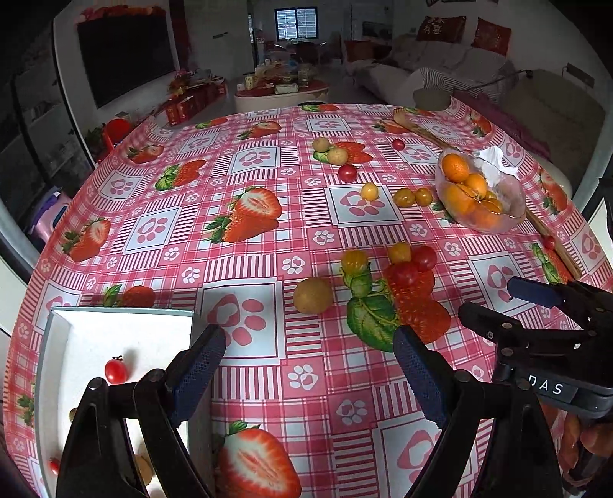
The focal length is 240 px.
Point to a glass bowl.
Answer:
[509,199]

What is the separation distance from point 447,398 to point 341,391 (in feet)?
0.303

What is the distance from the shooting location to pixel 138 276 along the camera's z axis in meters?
0.199

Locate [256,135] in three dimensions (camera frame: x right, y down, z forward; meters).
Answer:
(-0.093, -0.224, 0.368)

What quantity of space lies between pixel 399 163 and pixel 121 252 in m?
0.386

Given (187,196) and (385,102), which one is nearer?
(187,196)

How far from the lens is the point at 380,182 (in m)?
0.271

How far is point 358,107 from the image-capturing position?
45.7 centimetres

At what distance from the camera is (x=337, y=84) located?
8.555 ft

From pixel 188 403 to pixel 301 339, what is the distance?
102 millimetres

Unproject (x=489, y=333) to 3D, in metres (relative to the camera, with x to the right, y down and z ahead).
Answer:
(0.112, 0.044, 0.111)

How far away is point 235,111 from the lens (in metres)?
2.205

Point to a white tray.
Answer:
[96,336]

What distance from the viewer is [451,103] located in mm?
435

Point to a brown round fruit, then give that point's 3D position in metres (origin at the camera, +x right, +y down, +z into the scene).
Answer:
[313, 295], at (0.003, 0.022, 0.159)

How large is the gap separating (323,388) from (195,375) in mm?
92

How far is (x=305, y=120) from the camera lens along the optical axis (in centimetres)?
40.9

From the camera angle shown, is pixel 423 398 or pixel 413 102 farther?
pixel 413 102

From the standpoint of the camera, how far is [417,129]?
0.372 m

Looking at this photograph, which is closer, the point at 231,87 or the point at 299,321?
the point at 299,321
